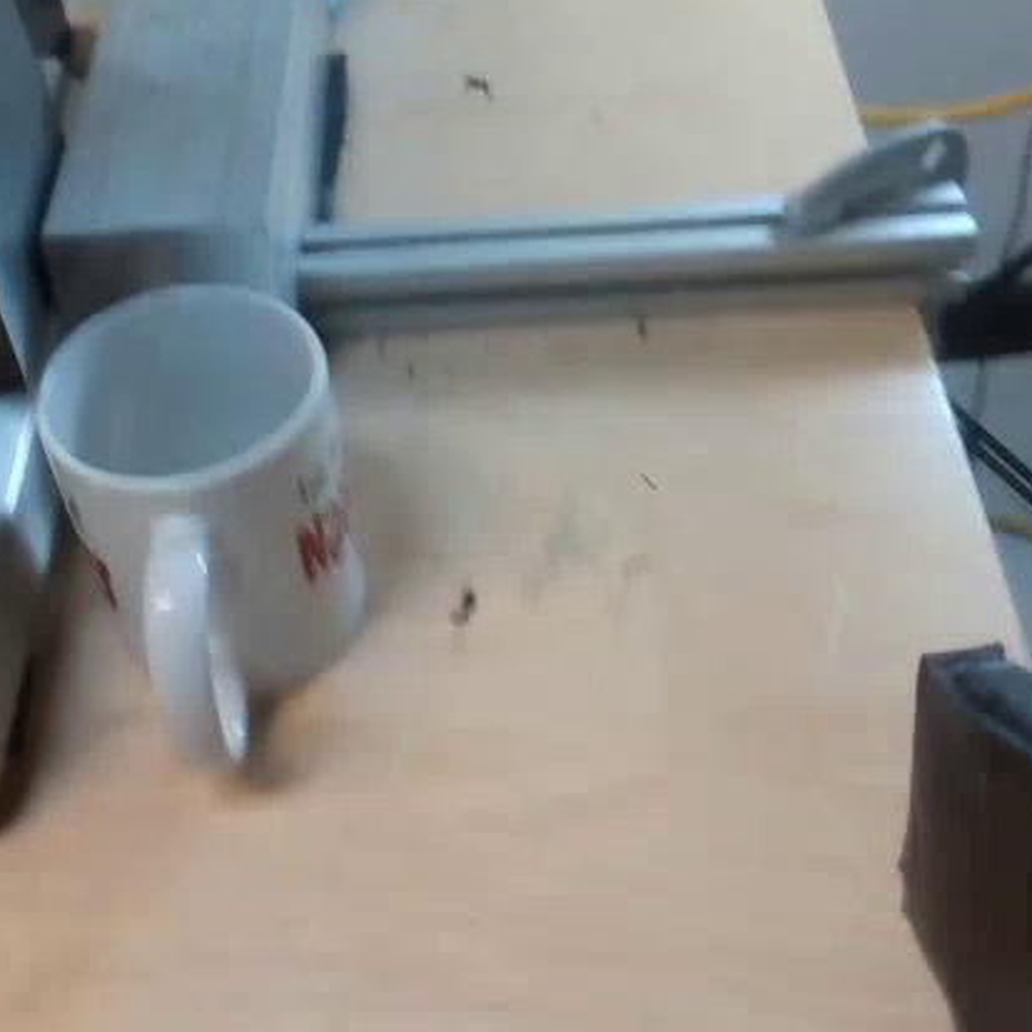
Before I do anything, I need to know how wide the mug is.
Approximately 7.3 cm.

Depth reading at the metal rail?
Approximately 54.1 cm.

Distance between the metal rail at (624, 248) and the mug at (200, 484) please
Approximately 21.5 cm.

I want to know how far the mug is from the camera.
Approximately 39.3 cm.

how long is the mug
Approximately 12.5 cm.

